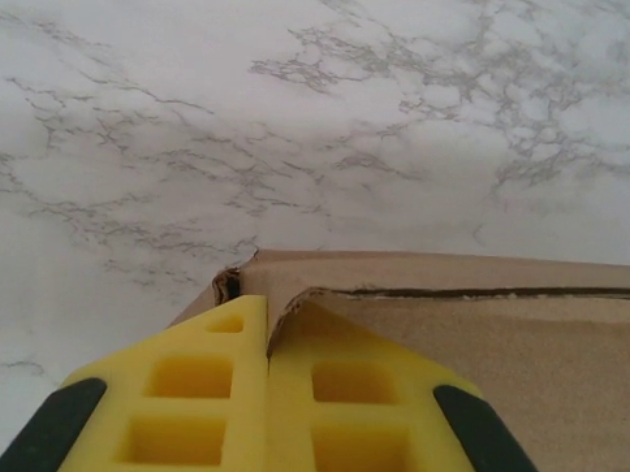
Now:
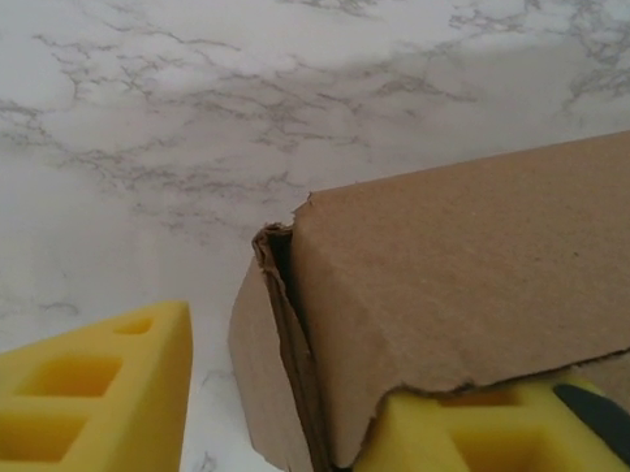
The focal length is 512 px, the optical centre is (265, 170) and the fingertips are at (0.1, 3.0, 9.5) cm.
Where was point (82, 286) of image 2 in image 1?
[48, 344]
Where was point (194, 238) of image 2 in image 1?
[166, 297]
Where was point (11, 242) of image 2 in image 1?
out of view
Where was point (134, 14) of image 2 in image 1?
[112, 68]
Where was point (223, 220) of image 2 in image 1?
[194, 280]
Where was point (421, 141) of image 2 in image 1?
[375, 213]
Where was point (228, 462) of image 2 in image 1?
out of view
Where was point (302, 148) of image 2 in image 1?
[270, 214]
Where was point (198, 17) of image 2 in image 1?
[174, 77]
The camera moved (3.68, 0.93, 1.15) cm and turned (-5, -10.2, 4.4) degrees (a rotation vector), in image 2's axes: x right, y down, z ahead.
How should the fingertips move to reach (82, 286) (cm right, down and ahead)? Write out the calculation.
Same point in image 1: (48, 344)
Lens distortion: small
Corrected for the turn = (48, 344) rotated by (5, 10.2, -4.4) degrees = (164, 299)
Shift in x = 164 − 82 = 82 px
Pixels from centre = 164 − 265 = -101 px
Depth = (focal length × move right − pixels from centre × move ahead) ÷ shift = (512 × 3.68 − (-101) × 1.15) ÷ 82 = (1884.16 − (-116.15)) ÷ 82 = 2000.31 ÷ 82 = 24.4 cm
Right of the camera = (x − centre x) × depth ÷ focal length = (82 − 265) × 24.4 ÷ 512 = -8.7 cm
Down from the camera = (y − centre y) × depth ÷ focal length = (286 − 170) × 24.4 ÷ 512 = 5.5 cm
Offset = (right, down, depth) − fingertips = (-8.7, 5.5, 24.4) − (0.1, 3.0, 9.5) = (-8.8, 2.5, 14.9) cm
Between the fingers? no
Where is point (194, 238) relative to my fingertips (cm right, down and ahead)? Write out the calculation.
Same point in image 1: (166, 297)
Lens distortion: small
Corrected for the turn = (166, 297) rotated by (5, 10.2, -4.4) degrees = (267, 252)
Shift in x = 267 − 194 = 73 px
Pixels from centre = 267 − 265 = 2 px
Depth = (focal length × move right − pixels from centre × move ahead) ÷ shift = (512 × 3.68 − 2 × 1.15) ÷ 73 = (1884.16 − 2.3) ÷ 73 = 1881.86 ÷ 73 = 25.8 cm
Right of the camera = (x − centre x) × depth ÷ focal length = (194 − 265) × 25.8 ÷ 512 = -3.6 cm
Down from the camera = (y − centre y) × depth ÷ focal length = (238 − 170) × 25.8 ÷ 512 = 3.4 cm
Offset = (right, down, depth) − fingertips = (-3.6, 3.4, 25.8) − (0.1, 3.0, 9.5) = (-3.7, 0.4, 16.3) cm
Between the fingers? no
